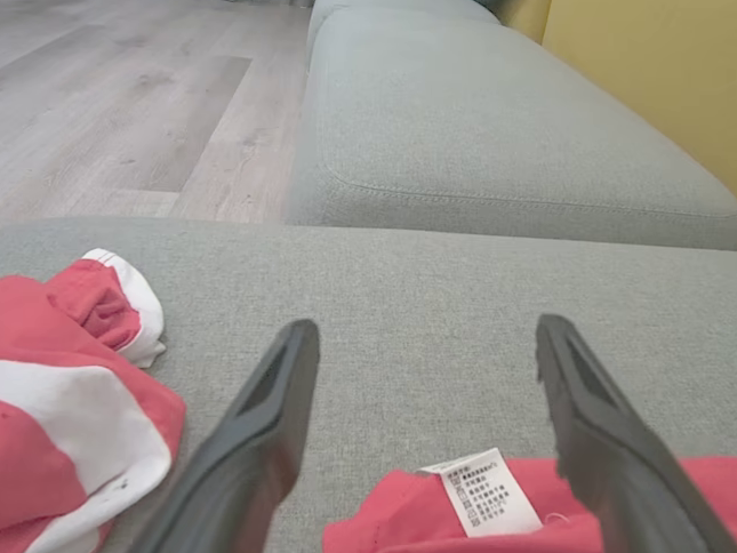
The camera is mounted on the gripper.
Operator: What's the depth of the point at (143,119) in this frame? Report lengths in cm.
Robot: approx. 161.0 cm
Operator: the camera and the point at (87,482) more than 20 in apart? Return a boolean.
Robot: false
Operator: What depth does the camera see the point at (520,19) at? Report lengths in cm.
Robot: approx. 165.1 cm
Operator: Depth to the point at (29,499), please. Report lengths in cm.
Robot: approx. 17.8 cm
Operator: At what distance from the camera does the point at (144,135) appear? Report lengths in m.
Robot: approx. 1.511 m
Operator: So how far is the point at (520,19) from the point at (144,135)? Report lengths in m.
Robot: approx. 1.121 m
